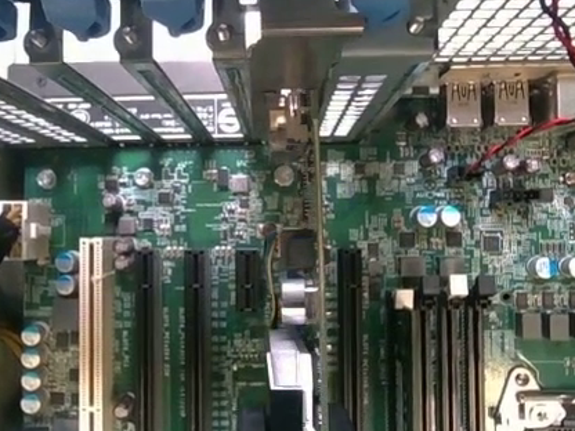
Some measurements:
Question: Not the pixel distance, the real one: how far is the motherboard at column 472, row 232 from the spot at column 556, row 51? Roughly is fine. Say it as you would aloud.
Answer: Eight centimetres

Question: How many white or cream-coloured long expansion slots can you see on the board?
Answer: Just one

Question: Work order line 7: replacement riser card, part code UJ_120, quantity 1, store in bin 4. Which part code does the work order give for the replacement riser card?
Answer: The part code for the replacement riser card is UJ_120.

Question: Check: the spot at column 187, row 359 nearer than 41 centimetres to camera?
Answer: Yes

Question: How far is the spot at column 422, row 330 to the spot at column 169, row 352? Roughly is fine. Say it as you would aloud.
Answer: Ten centimetres

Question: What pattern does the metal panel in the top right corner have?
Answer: It has a grid of many small ventilation holes.

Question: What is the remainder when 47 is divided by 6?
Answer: The remainder is 5

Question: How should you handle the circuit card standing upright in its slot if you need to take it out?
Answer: Hold it by its edges and pull it straight out without twisting, after any fastener is released.

